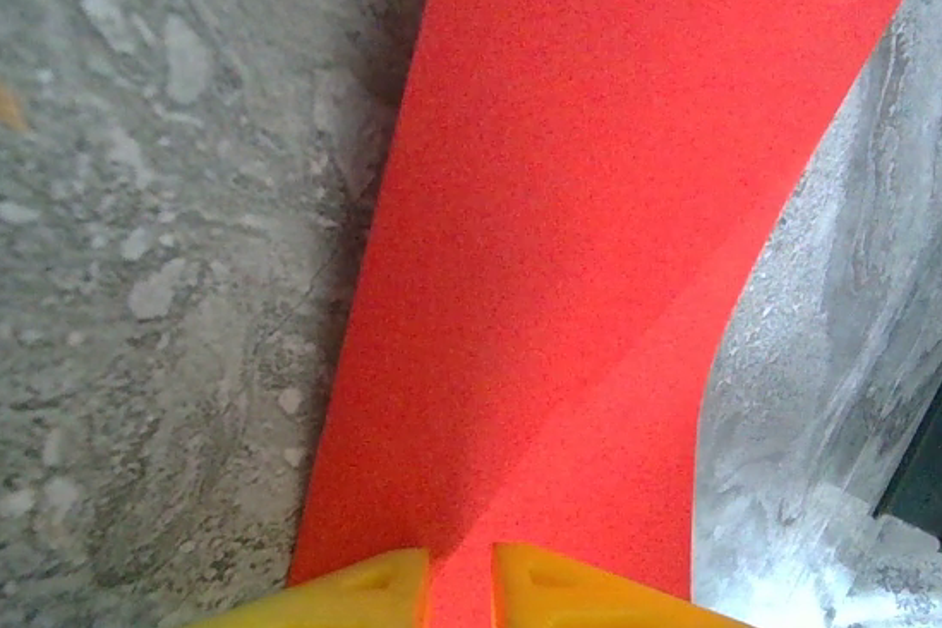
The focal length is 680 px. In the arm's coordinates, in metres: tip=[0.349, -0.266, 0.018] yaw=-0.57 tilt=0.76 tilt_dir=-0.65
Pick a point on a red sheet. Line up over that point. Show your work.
Red sheet: at (632, 78)
Spot straight below the gripper: (437, 566)
Offset right in the picture ≈ 0.034 m
Offset up in the picture ≈ 0.062 m
Picture right, in the arm's axes = (cos(yaw), sin(yaw)) = (cos(-0.57), sin(-0.57)) = (0.842, -0.540)
Picture up, in the arm's axes = (-sin(yaw), cos(yaw)) = (0.540, 0.842)
Move = offset right * picture right + offset up * picture up = 0.034 * (0.842, -0.540) + 0.062 * (0.540, 0.842) = (0.062, 0.034) m
New position = tip + move = (0.349, -0.266) + (0.062, 0.034) = (0.411, -0.232) m
Length of the move = sqrt(0.062^2 + 0.034^2) = 0.071 m
Already lined up (within 0.02 m)? 0.071 >= 0.02, so no
